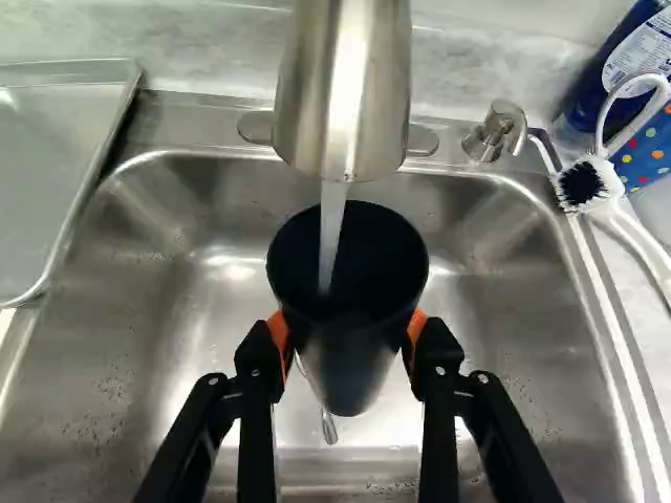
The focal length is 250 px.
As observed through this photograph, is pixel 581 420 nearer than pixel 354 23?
No

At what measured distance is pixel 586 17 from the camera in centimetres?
28.9

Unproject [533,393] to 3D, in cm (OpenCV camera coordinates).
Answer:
(24.1, 17.0, 31.6)

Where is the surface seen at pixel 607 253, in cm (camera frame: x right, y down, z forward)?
(31.8, -1.0, 29.5)

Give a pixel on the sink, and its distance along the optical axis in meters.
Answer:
(147, 335), 0.332 meters

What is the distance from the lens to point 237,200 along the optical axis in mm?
360

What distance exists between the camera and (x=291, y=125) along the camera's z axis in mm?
82

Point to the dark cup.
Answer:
[354,367]

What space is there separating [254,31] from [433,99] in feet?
0.818

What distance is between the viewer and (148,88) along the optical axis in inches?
12.98

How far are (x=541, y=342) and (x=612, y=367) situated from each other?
73 mm

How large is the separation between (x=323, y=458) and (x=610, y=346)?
37.9 cm

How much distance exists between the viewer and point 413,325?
0.150 meters

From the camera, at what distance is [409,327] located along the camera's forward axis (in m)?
0.151

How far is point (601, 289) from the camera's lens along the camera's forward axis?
276 mm

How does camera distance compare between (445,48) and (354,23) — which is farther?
(445,48)

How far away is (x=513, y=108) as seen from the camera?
29.7 cm

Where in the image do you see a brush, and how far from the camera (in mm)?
[584, 187], 284 mm

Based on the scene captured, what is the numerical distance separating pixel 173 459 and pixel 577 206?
1.367 feet

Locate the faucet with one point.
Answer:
[344, 89]

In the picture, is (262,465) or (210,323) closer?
(262,465)

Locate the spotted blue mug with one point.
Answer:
[646,155]
